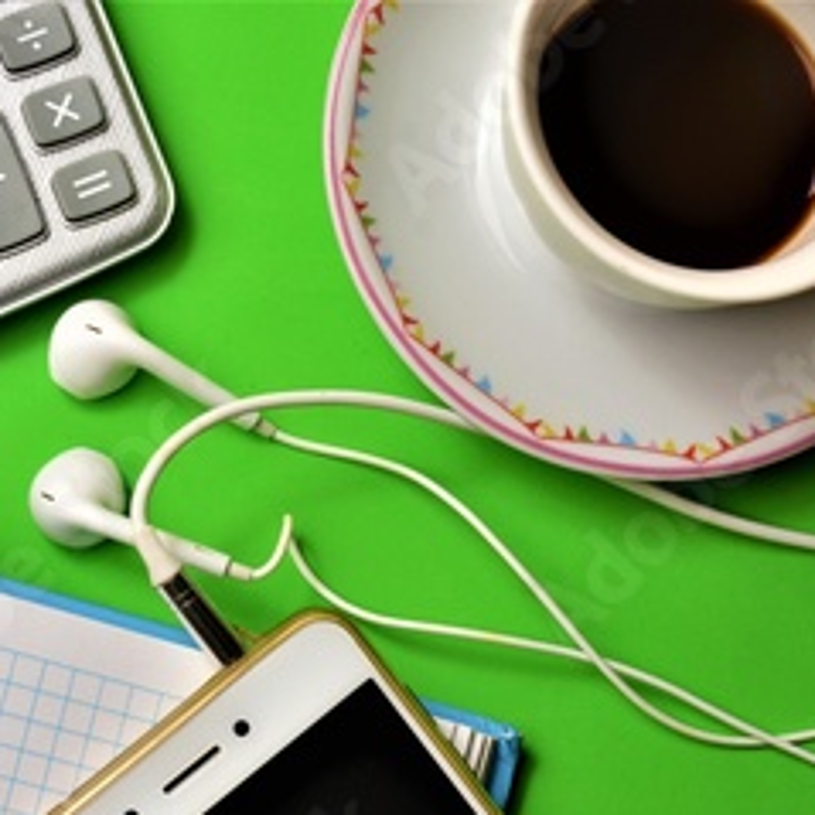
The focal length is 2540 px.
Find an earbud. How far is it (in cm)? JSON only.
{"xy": [121, 356], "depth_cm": 46.4}
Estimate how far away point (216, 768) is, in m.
0.444
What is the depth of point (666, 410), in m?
0.453
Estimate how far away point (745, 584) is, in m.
0.476
